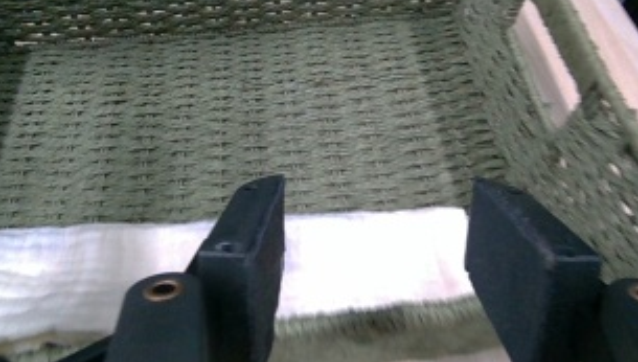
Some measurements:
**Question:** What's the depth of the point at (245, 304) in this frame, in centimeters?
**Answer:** The point at (245, 304) sits about 7.2 centimeters away.

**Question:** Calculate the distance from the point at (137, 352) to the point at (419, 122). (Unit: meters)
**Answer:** Roughly 0.286 meters in a straight line.

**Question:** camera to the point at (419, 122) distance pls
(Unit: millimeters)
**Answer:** About 318 millimeters.

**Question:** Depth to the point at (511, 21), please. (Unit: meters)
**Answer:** Estimated at 0.270 meters.

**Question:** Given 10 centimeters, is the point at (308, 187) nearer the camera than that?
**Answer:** No.

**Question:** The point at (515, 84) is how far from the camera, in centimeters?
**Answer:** The point at (515, 84) sits about 26.9 centimeters away.

